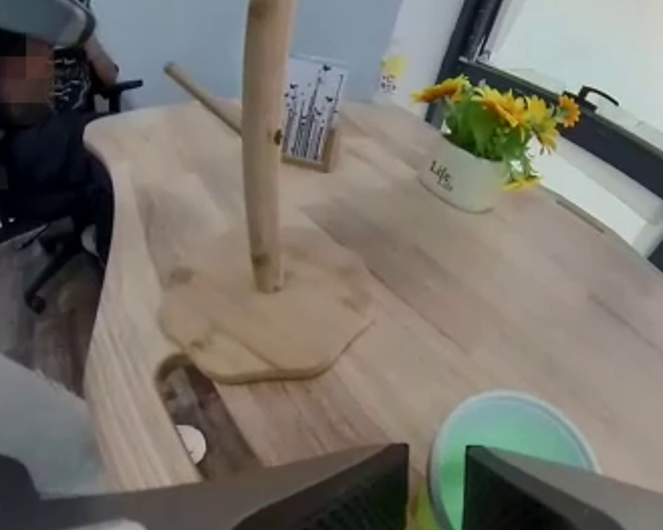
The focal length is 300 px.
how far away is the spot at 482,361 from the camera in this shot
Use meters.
Somewhere near 0.21 m.
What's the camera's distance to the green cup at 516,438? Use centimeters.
Somewhere near 10 cm.
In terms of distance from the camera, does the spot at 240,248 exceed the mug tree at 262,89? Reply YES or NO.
YES
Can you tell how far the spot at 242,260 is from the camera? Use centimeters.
Maybe 26 cm.
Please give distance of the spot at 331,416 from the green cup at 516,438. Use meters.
Somewhere around 0.11 m.
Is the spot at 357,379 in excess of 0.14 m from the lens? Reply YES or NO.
YES
